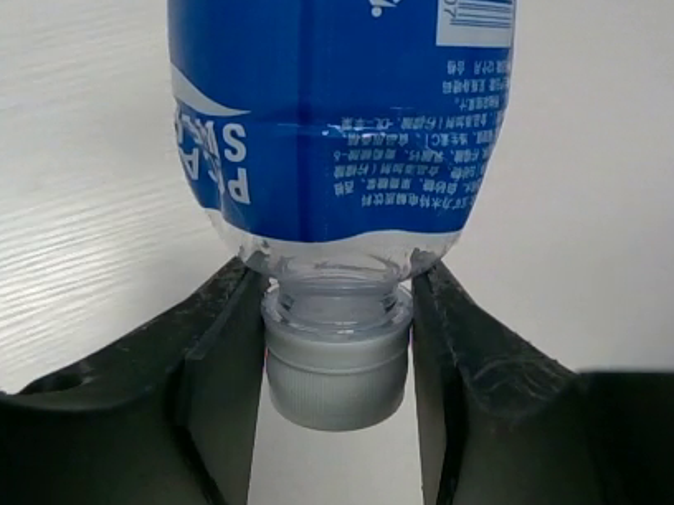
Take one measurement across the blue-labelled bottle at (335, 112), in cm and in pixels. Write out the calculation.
Physical span ≈ 5.6 cm
Edges: (175, 112), (504, 112)
Apparent span = 504 - 175 = 329 px
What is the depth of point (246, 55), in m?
0.098
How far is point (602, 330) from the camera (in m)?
0.371
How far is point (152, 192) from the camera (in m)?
0.305
